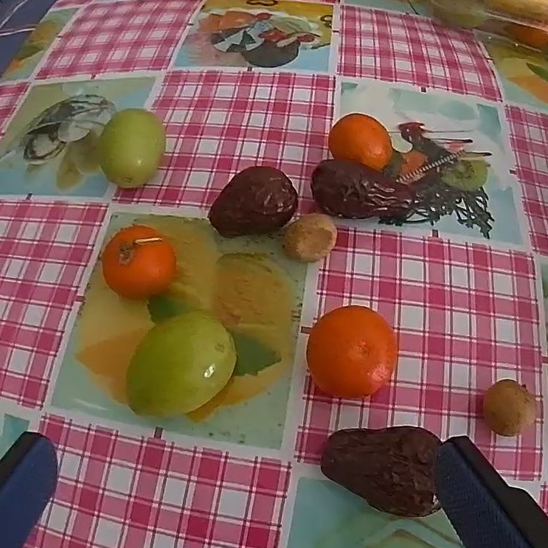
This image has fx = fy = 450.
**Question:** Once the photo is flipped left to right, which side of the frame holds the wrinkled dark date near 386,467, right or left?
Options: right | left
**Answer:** left

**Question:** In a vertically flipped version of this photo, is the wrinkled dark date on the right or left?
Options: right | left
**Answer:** right

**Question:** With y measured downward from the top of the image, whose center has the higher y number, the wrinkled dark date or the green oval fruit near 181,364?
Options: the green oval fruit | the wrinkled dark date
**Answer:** the wrinkled dark date

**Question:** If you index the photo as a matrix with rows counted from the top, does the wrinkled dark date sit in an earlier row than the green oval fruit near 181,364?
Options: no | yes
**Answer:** no

